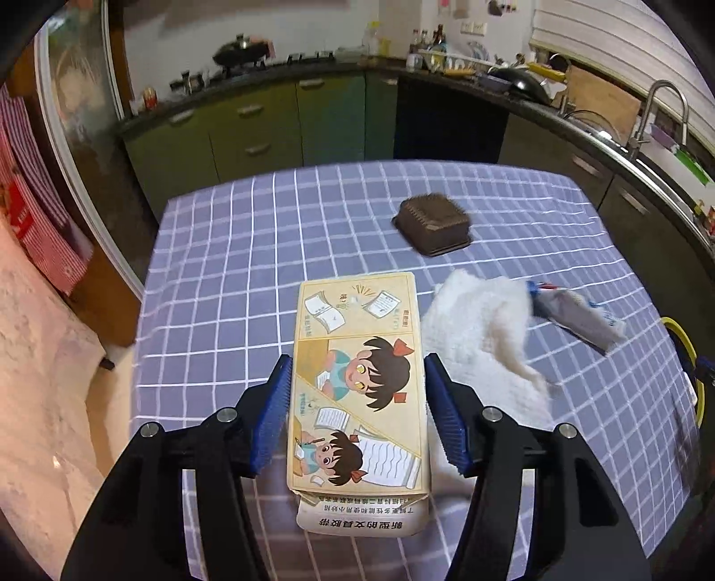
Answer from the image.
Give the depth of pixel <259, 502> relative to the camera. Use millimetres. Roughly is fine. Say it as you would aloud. One hundred twenty-five millimetres.
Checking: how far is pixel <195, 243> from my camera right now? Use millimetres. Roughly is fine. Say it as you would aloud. Two hundred sixty-nine millimetres.
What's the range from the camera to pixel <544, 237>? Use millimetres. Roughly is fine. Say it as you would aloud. Two hundred seventy-eight millimetres.
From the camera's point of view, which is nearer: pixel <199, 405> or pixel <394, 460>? Pixel <394, 460>.
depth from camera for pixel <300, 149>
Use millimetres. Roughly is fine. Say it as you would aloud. One thousand three hundred nine millimetres.
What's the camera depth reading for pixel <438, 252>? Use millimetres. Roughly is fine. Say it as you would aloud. Two hundred fifty-three millimetres.
